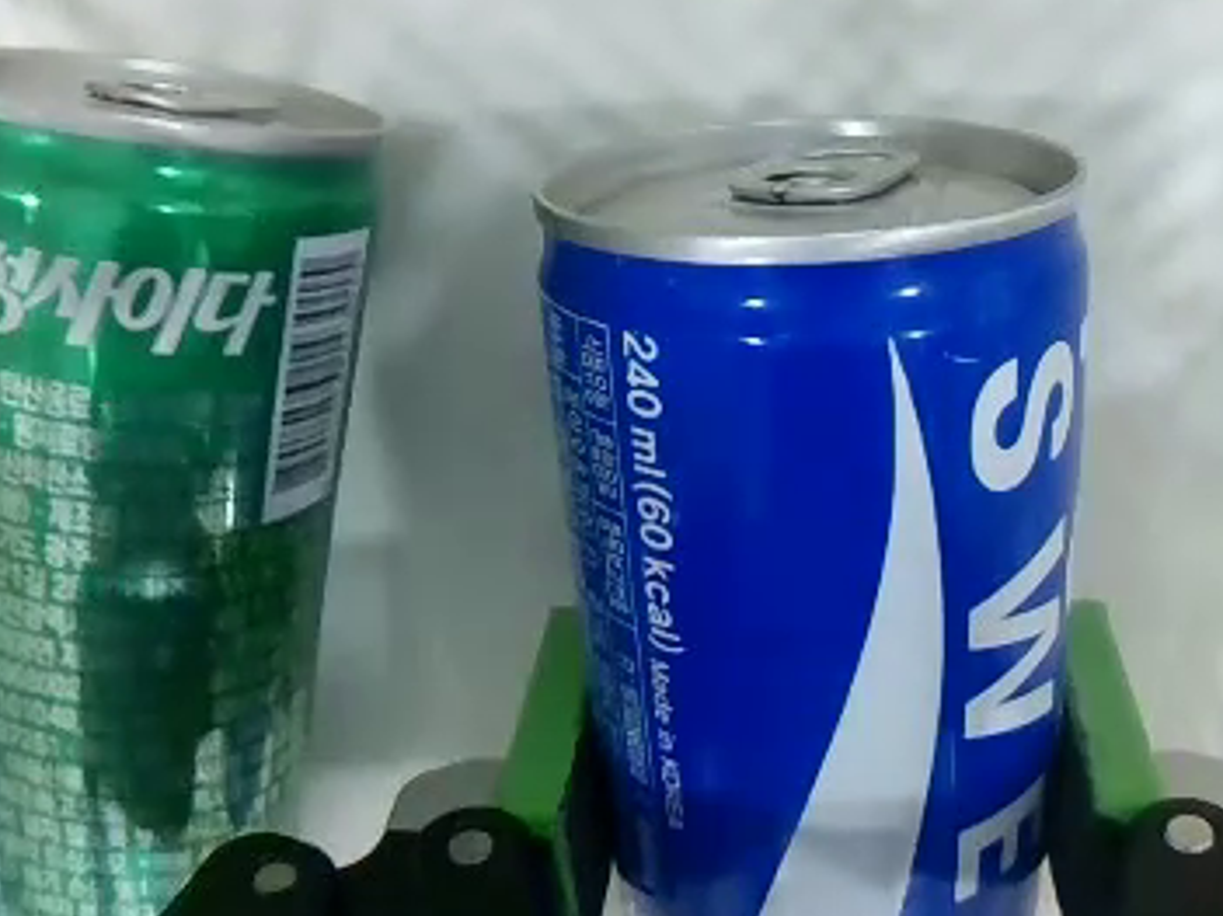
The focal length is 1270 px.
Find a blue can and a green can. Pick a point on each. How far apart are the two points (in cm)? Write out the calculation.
Blue can: pixel (827, 510), depth ≈ 9.8 cm
Green can: pixel (130, 510), depth ≈ 11.2 cm
Gap across the image ≈ 6.6 cm
Depth gap = 11.2 - 9.8 = 1.4 cm
Straight-line distance = √(gap across the image² + depth gap²) = √(6.6² + 1.4²) = 6.7 cm
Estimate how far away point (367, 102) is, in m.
0.15
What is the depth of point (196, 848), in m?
0.12
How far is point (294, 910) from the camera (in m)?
0.09
